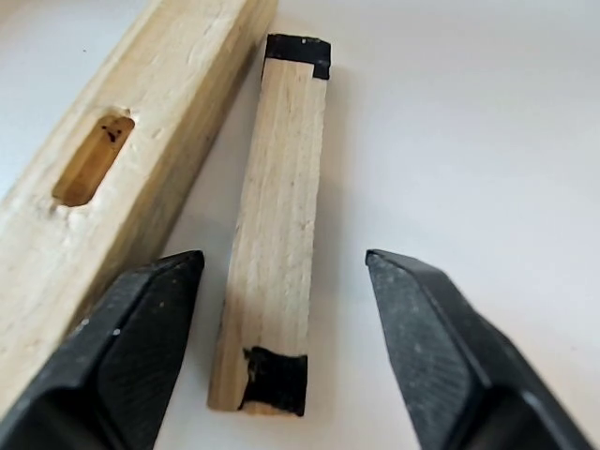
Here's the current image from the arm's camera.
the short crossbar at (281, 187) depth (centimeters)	10
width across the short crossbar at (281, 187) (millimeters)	26
